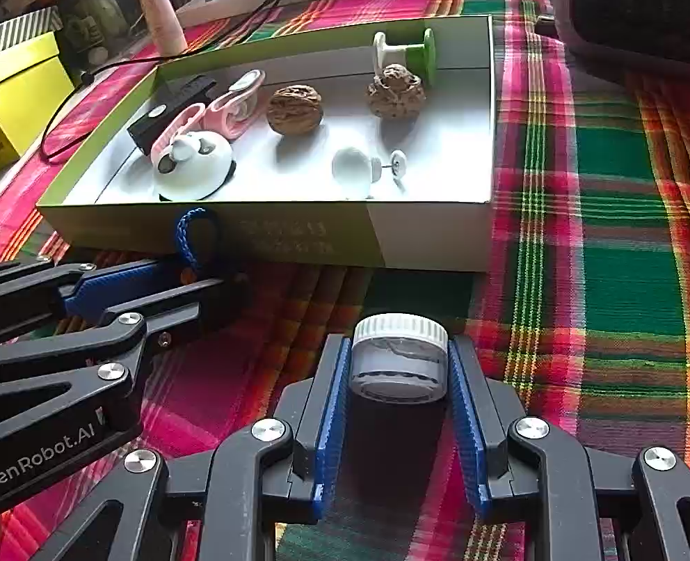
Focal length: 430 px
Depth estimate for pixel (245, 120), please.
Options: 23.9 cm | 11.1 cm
23.9 cm
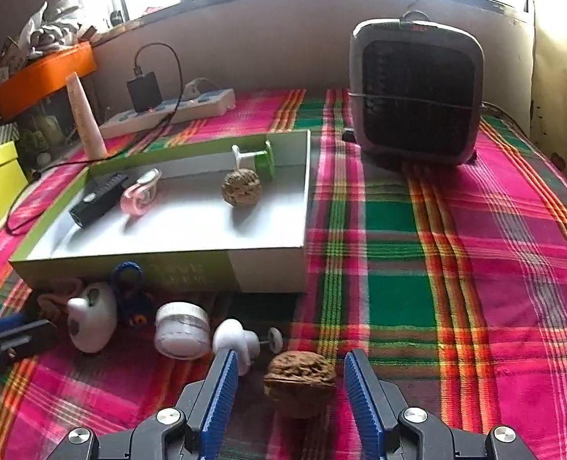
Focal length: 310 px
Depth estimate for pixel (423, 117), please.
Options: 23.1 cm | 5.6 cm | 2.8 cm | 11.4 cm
23.1 cm
